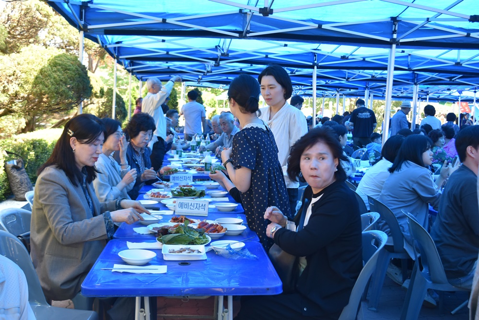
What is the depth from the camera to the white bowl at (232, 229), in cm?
307.3
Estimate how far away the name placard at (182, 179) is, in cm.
492.7
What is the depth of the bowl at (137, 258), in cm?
246.4
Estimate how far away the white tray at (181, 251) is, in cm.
243.0
